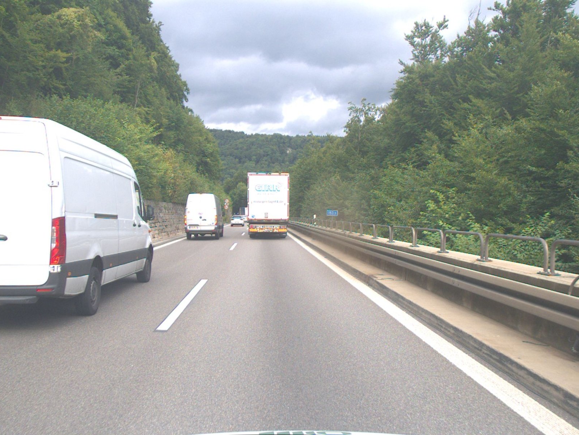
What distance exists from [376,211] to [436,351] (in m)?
36.0

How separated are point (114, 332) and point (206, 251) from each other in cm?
1619

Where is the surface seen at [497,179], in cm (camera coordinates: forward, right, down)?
(2335, 822, -143)

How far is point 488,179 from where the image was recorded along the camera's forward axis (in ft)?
77.2

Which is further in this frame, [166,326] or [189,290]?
[189,290]

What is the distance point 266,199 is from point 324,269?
18.8m

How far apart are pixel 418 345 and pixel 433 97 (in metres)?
41.5

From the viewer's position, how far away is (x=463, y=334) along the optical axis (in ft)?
24.3

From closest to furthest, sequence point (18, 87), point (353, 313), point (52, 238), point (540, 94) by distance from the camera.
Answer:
point (52, 238)
point (353, 313)
point (540, 94)
point (18, 87)

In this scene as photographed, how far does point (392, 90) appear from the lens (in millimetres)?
53889

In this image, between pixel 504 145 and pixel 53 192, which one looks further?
pixel 504 145

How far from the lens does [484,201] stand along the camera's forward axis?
2393cm

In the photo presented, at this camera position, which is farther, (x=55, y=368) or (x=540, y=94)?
(x=540, y=94)

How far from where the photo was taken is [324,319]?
858cm

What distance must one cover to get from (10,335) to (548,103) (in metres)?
23.5

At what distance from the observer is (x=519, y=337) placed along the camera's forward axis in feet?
22.4

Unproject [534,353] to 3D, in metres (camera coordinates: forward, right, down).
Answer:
(5.96, 2.47, 1.31)

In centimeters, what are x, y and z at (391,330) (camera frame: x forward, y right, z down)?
(798, 138, 145)

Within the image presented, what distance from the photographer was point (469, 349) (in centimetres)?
687

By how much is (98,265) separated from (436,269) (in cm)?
581

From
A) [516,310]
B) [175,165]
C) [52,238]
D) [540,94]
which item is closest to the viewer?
[52,238]

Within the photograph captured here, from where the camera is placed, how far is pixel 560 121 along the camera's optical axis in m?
22.7

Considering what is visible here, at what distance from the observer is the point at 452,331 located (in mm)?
7756
